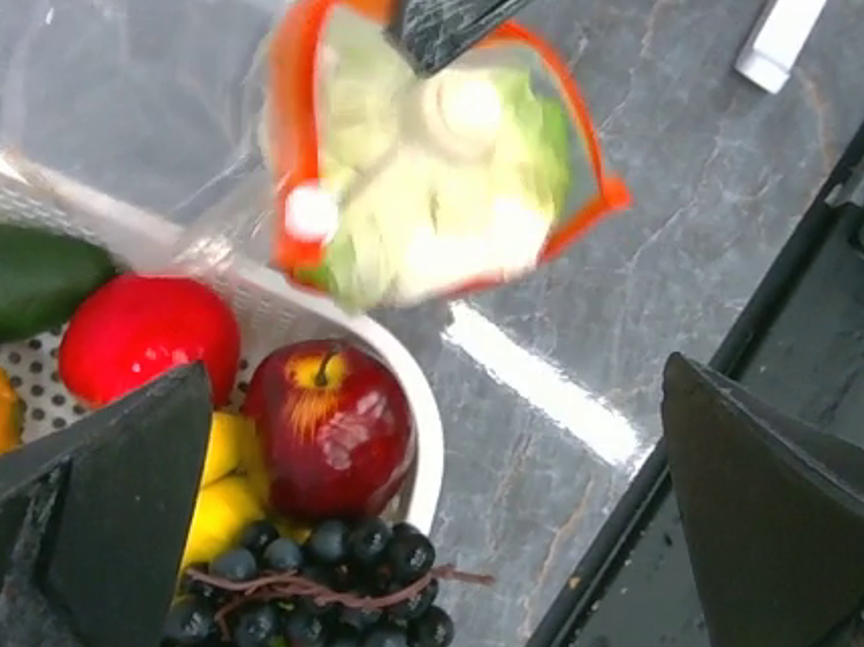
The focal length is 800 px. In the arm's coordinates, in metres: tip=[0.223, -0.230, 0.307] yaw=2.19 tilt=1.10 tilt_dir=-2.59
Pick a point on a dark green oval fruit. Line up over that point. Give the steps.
Dark green oval fruit: pixel (7, 284)
Where the gripper would land: (377, 418)
Gap right in the image ≈ -0.170 m
Gap up in the image ≈ 0.063 m
Image right, in the arm's axes = (cos(yaw), sin(yaw)) = (cos(2.19), sin(2.19)) = (-0.580, 0.814)
Image up, in the arm's axes = (-sin(yaw), cos(yaw)) = (-0.814, -0.580)
Move = gap right · image right + gap up · image up = -0.170 · (-0.580, 0.814) + 0.063 · (-0.814, -0.580) = (0.047, -0.175) m
New position = tip + move = (0.223, -0.230) + (0.047, -0.175) = (0.270, -0.405) m
Length of the move = √(0.047² + (-0.175)²) = 0.181 m
Lined up to begin with (within 0.02 m)? 0.181 ≥ 0.02, so no
